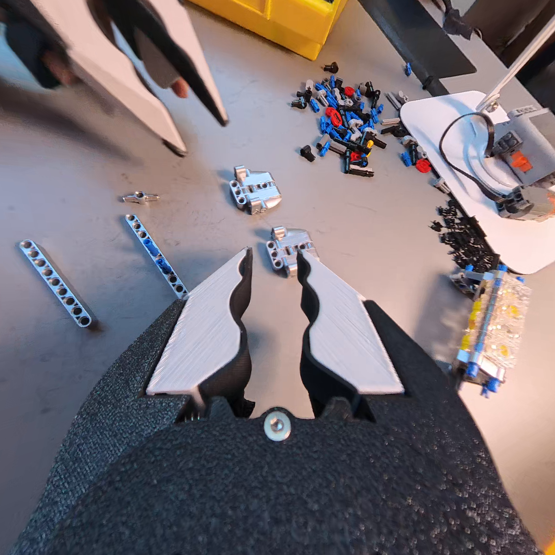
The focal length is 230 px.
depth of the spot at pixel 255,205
approx. 18.4 cm
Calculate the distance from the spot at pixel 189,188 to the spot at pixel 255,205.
approx. 5.8 cm
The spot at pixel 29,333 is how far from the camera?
approx. 14.2 cm
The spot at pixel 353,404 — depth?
approx. 6.4 cm
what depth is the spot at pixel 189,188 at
approx. 19.2 cm
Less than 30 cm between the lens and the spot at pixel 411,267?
yes
